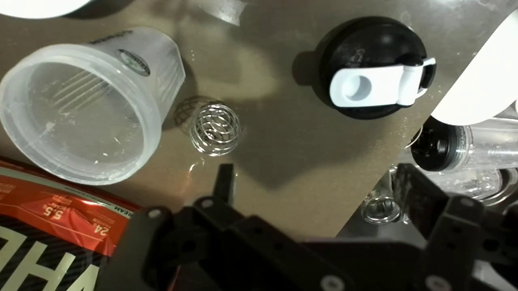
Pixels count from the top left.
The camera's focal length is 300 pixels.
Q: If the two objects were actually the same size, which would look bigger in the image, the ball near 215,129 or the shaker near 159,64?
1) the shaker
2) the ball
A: 1
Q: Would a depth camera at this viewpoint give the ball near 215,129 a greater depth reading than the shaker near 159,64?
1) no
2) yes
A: 2
